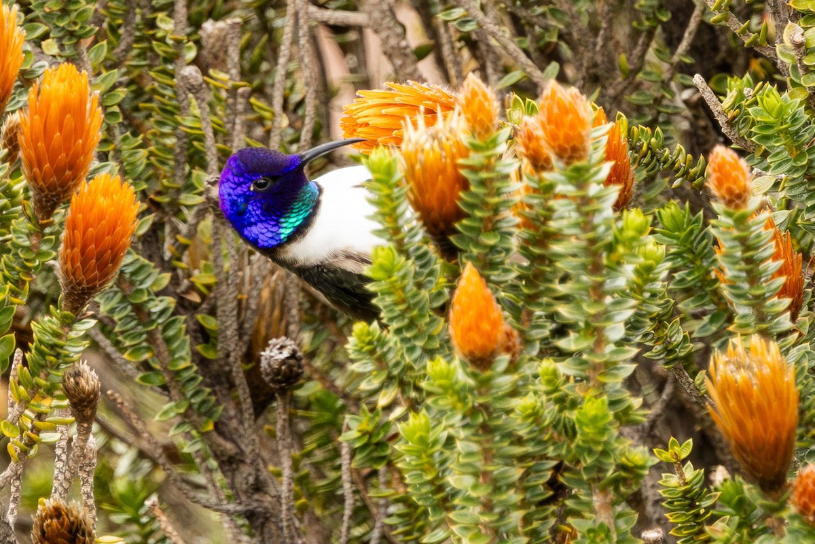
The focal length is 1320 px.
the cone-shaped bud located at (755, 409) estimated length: 4 cm.
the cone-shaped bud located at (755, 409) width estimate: 2 cm.
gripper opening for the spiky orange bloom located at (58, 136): 2 cm.
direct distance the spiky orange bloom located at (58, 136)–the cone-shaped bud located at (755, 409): 21 cm.
